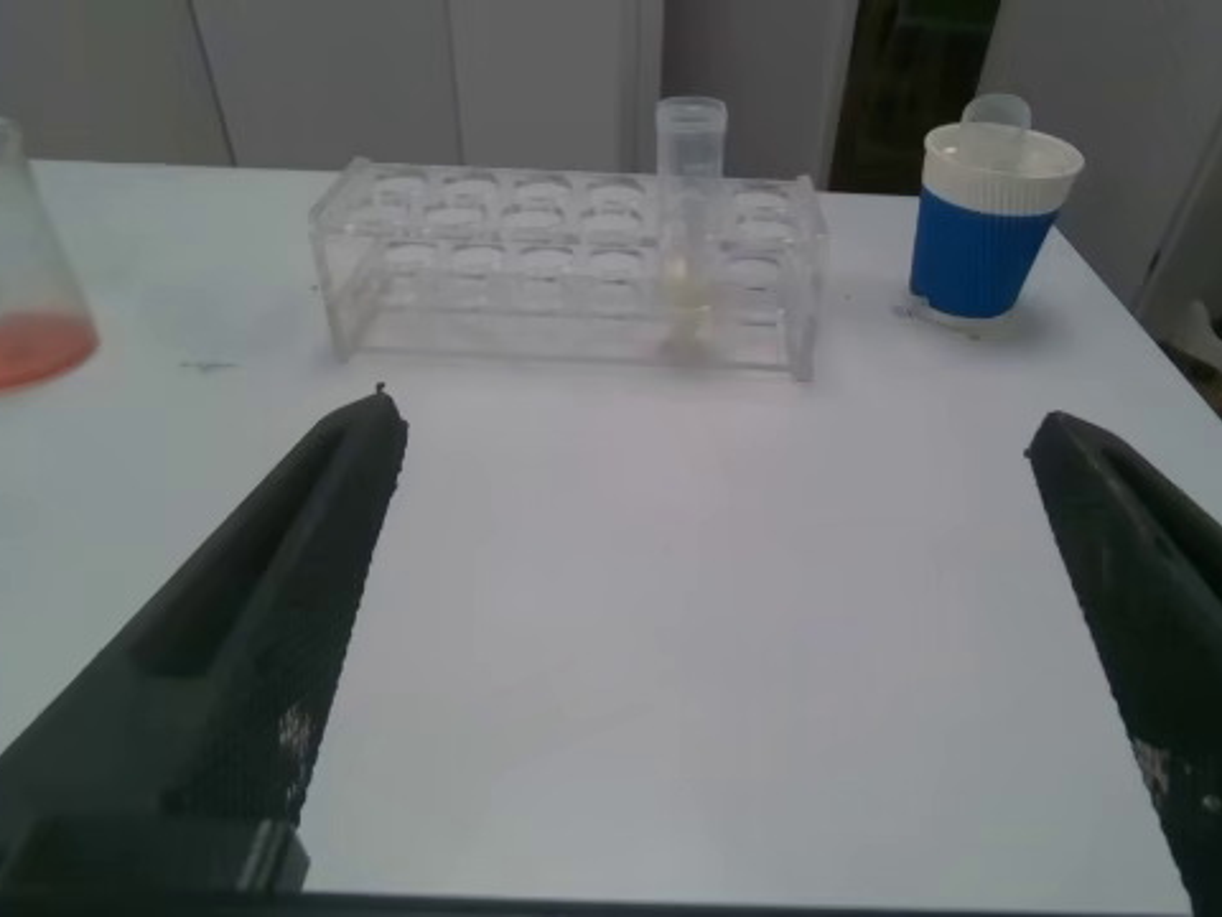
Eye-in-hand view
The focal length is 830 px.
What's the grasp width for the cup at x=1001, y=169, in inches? 2.7 inches
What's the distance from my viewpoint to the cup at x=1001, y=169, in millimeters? 406 millimeters
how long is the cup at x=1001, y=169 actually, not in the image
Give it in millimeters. 115 millimeters
